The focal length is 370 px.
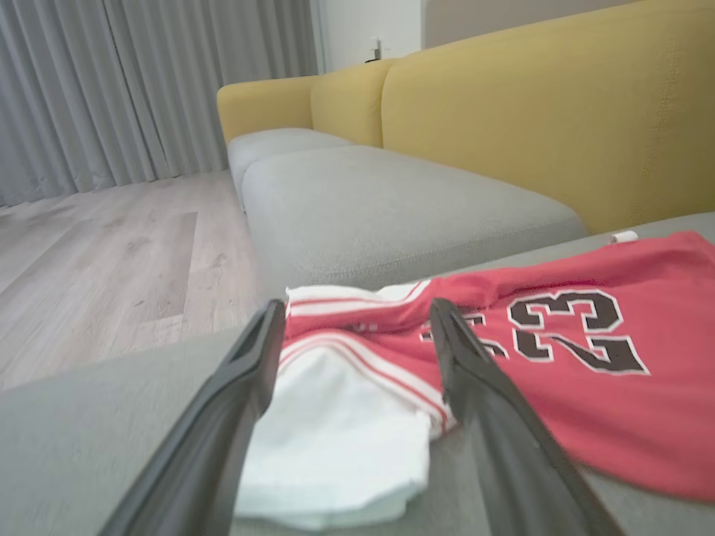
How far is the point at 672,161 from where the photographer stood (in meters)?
0.605

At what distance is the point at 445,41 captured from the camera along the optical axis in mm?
1553

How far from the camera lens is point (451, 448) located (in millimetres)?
201

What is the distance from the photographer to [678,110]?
572 millimetres

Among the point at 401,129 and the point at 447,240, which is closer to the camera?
the point at 447,240

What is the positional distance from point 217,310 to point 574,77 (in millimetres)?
1066

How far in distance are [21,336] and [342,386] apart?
1.350m

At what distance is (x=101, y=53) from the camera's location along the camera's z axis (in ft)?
9.042

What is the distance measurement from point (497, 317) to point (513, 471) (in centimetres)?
25.8

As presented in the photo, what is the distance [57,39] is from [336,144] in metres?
2.581

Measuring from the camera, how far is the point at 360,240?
23.00 inches

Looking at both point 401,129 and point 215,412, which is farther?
point 401,129

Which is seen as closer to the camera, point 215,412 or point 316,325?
point 215,412

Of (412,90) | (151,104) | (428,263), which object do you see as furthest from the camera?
(151,104)

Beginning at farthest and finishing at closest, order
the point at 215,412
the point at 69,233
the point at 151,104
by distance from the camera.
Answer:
the point at 151,104 > the point at 69,233 > the point at 215,412

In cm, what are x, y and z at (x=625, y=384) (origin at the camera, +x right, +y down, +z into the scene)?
(15.9, 6.9, 20.8)

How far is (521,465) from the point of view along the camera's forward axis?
2.34 inches

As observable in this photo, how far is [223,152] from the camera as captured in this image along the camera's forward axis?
3.335 metres

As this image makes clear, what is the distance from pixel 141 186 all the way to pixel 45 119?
0.846 metres

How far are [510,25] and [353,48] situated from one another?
149.1cm

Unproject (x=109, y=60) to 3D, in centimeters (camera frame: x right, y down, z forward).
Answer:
(-191.6, -160.6, 279.1)

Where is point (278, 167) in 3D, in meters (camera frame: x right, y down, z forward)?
(-0.255, -0.326, 1.191)

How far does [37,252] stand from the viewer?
1.757 meters
